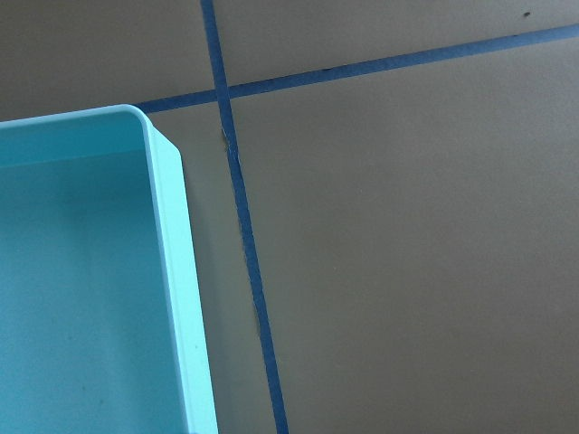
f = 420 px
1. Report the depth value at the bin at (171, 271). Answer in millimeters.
Roughly 262 millimeters.
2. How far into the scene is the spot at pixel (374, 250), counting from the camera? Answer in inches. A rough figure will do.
About 14 inches.
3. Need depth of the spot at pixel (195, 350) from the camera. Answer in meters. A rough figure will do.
Approximately 0.31 meters.
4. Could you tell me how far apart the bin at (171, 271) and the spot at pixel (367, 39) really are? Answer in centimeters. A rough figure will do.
Around 25 centimeters.
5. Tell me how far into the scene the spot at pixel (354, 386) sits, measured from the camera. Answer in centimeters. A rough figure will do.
Maybe 36 centimeters.
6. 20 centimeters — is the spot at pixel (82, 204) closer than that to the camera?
No.
